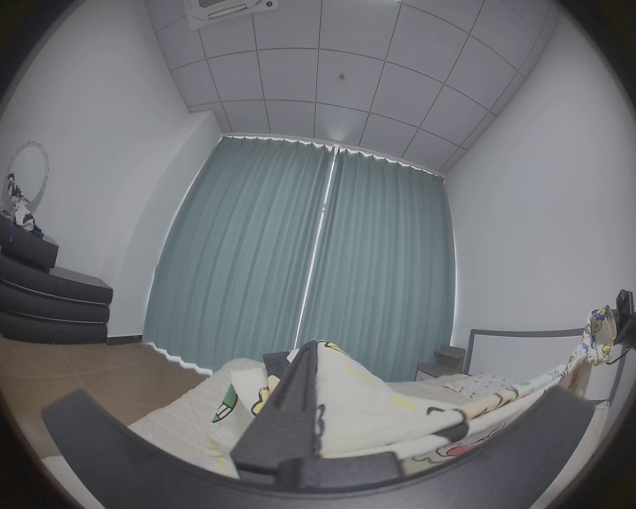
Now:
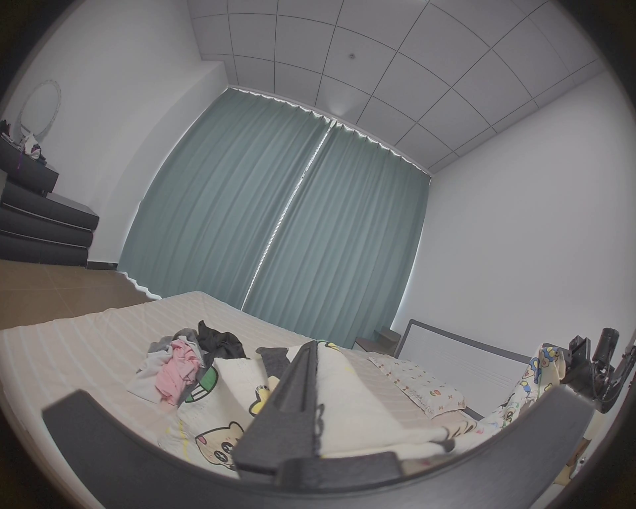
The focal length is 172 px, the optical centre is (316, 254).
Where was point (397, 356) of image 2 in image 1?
[467, 372]
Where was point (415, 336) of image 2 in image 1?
[481, 346]
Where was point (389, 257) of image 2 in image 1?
[431, 272]
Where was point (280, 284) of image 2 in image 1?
[327, 330]
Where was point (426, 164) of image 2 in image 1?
[436, 167]
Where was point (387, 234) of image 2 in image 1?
[422, 248]
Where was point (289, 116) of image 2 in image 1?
[291, 152]
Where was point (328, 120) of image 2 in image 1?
[330, 148]
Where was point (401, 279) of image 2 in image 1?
[448, 291]
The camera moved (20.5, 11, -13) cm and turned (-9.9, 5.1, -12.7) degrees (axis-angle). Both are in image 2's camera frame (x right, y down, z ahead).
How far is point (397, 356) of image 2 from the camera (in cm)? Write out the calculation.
In image 1: (467, 372)
Lens distortion: too large to triangulate
Estimated depth ≈ 148.3 cm
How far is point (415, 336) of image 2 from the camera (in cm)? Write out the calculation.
In image 1: (481, 346)
Lens distortion: too large to triangulate
Estimated depth ≈ 140.3 cm
